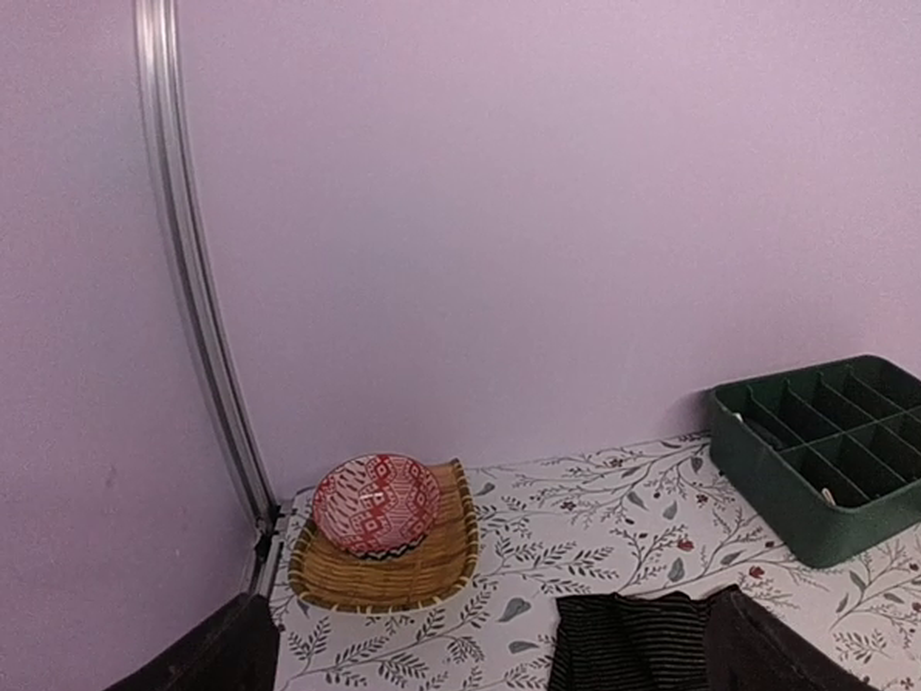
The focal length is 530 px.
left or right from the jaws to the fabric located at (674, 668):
Right
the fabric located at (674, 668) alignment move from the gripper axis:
Right: 13.0 centimeters, down: 24.5 centimeters
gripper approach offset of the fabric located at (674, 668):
13.1 centimeters
